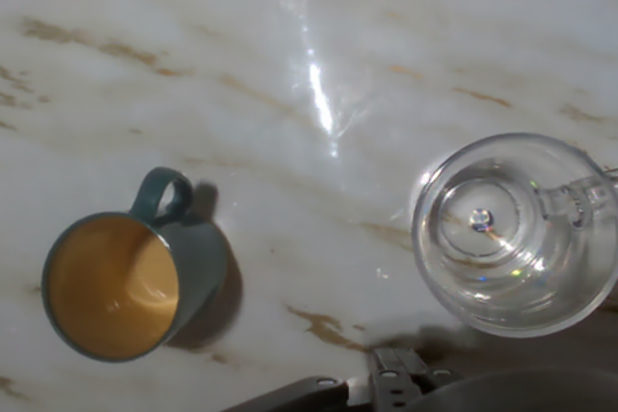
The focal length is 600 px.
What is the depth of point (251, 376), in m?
0.433
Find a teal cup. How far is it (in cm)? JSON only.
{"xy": [135, 262], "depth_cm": 43.4}
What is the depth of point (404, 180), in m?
0.406
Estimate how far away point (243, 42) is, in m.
0.414
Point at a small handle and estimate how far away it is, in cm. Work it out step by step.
Location: (161, 178)
Opposite edges: (154, 222), (176, 170)
Span in pixels = √((176 − 154)² + (222 − 170)²) = 56 px
Actual span ≈ 3.5 cm
Depth = focal length × actual span ÷ span in pixels = 600 × 3.5 ÷ 56 = 37.5 cm
